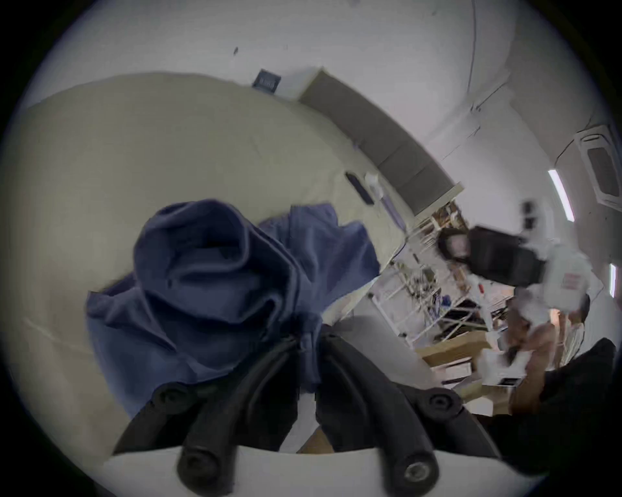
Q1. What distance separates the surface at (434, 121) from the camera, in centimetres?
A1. 278.5

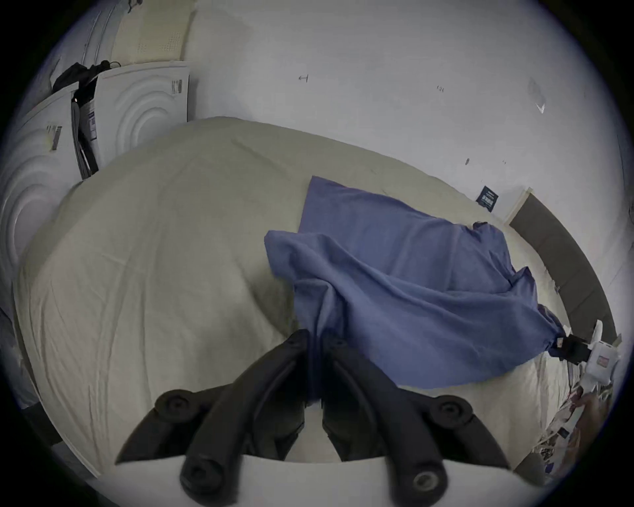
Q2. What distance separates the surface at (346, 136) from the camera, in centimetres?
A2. 80.9

